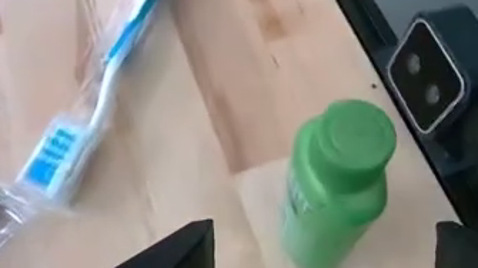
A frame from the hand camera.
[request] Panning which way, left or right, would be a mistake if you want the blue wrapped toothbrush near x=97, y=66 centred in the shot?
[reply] right
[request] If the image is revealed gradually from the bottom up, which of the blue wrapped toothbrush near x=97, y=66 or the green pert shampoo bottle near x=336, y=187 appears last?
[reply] the blue wrapped toothbrush
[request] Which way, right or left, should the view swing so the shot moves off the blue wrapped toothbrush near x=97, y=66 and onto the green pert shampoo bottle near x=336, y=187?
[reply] right
